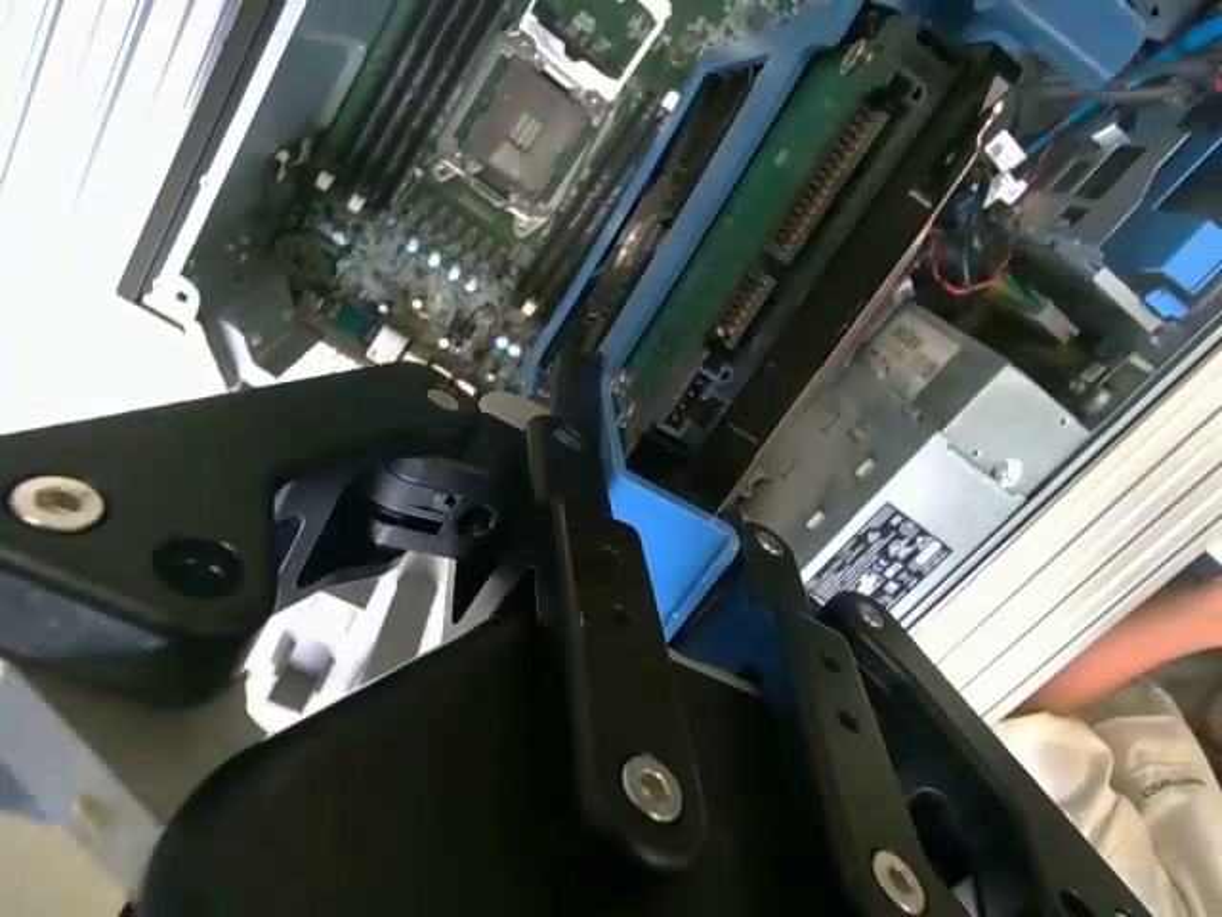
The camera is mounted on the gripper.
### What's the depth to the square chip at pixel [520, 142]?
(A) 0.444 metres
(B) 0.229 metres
A

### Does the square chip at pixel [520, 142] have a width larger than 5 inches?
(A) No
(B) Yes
A

